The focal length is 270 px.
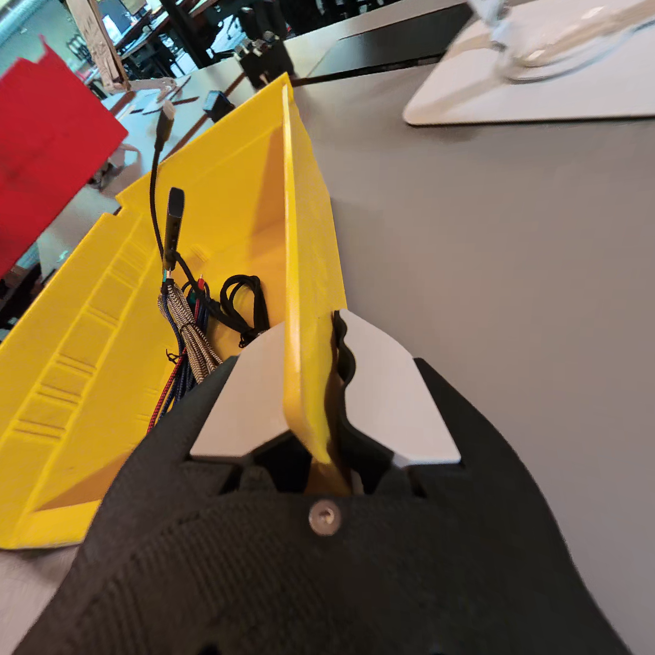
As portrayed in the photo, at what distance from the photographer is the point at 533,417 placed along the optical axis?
137mm

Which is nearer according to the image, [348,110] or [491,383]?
[491,383]

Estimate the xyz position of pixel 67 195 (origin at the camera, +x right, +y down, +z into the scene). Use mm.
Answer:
(-347, -176, 366)

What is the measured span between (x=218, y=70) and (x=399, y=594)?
1.104 metres

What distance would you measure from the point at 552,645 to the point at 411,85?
0.431m

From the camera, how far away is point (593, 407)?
12.9 centimetres

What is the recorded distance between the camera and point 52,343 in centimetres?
19.9

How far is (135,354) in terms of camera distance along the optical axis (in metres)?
0.244

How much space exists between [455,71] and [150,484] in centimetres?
41.0

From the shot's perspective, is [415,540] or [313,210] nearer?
[415,540]

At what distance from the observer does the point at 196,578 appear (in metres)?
0.043

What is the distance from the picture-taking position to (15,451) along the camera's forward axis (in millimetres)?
169

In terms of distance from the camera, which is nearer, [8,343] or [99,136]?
[8,343]

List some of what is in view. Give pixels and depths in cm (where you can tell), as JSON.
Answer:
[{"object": "black stick-shaped plug", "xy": [173, 219], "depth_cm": 19.9}, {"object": "yellow plastic bin", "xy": [227, 198], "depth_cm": 28.5}, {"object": "grey table", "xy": [496, 283], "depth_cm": 17.5}, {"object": "coiled black cable", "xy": [244, 301]}]

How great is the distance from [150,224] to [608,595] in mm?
411

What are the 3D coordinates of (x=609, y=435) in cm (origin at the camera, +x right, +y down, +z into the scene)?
(12.5, 4.8, 12.2)

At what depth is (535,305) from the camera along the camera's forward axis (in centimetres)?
15.9

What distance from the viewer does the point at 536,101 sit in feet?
0.720
